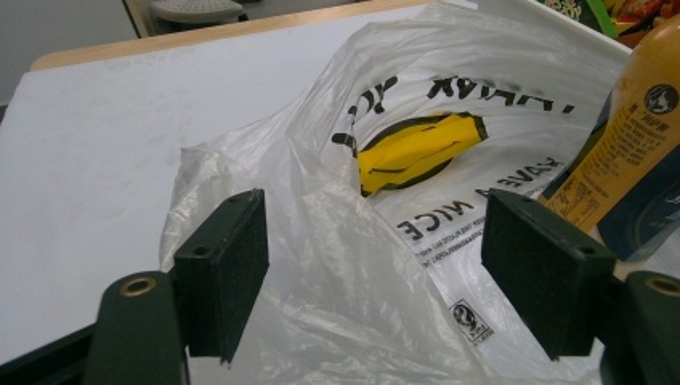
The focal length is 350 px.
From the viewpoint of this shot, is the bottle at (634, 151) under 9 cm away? nope
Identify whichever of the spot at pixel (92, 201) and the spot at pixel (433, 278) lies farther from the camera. spot at pixel (92, 201)
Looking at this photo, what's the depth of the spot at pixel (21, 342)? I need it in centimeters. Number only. 17.2
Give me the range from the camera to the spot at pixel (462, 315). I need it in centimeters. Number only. 18.4
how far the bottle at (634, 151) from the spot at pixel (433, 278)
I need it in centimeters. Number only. 11.0
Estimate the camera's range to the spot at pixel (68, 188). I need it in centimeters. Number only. 23.9
